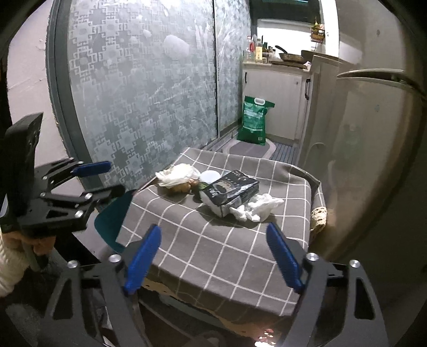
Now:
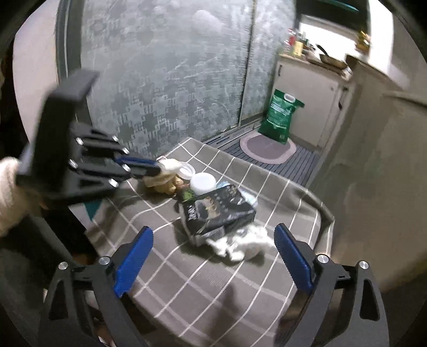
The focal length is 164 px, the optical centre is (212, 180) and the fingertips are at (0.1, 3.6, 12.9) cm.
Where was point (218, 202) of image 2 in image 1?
[230, 181]
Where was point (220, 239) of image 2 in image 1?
[239, 207]
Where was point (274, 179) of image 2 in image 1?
[265, 163]
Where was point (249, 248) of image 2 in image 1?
[262, 211]
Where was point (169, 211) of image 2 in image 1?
[190, 203]
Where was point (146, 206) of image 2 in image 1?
[170, 202]
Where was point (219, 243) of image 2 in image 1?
[240, 209]
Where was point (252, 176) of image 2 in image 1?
[247, 164]
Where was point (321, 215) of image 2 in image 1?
[308, 181]
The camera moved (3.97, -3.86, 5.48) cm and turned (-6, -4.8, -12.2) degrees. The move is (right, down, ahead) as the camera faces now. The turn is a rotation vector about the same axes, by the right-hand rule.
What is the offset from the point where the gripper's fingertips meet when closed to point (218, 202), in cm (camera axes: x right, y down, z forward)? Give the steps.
Match in image 1: (230, 181)
Lens distortion: small
With the camera's turn undone = (230, 181) rotated by (6, 4.8, 12.2) degrees = (245, 169)
Disparity in y = 169 - 202 = -33 px
Pixels from centre = 169 - 180 = -11 px
Depth = (focal length * move down - pixels from centre * move ahead) / disparity = (164 * (-3.86) - (-11) * 5.48) / (-33) = (-633.04 - (-60.28)) / (-33) = -572.76 / (-33) = 17.4 cm
Right of the camera = (x - centre x) * depth / focal length = (218 - 212) * 17.4 / 164 = 0.6 cm
Down from the camera = (y - centre y) * depth / focal length = (202 - 180) * 17.4 / 164 = 2.3 cm
From the fingertips = (right, down, depth) - fingertips = (0.6, 2.3, 17.4) - (0.1, 3.6, 12.9) = (0.5, -1.3, 4.5) cm
Is that point where the fingertips would close? no
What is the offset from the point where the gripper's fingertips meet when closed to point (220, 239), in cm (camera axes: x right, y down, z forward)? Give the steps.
Match in image 1: (239, 207)
Lens distortion: too large to triangulate
Depth: about 16.0 cm
Right of the camera: about 0.8 cm
Down from the camera: about 6.1 cm
From the fingertips = (right, down, depth) - fingertips = (0.8, 6.1, 16.0) - (0.1, 3.6, 12.9) = (0.7, 2.5, 3.1) cm
Is that point where the fingertips would close? no
